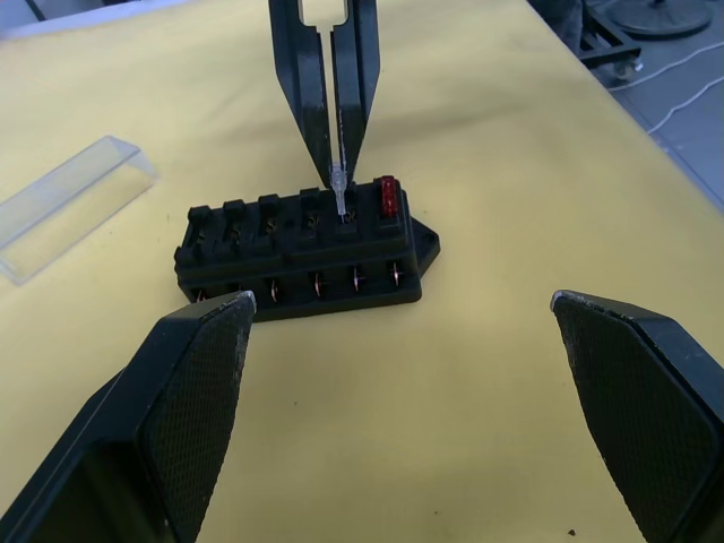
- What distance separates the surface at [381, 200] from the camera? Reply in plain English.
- The surface at [381, 200] lies at roughly 6.4in from the camera.
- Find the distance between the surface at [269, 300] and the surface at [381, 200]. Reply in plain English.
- The vector from the surface at [269, 300] to the surface at [381, 200] has a length of 2.2in.
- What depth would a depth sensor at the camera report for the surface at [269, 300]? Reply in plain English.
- In camera coordinates, the surface at [269, 300] has a depth of 6.6in.
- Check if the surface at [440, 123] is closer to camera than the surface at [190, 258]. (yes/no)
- No
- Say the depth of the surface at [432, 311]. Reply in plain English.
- From where the picture was taken, the surface at [432, 311] is about 6.2in away.
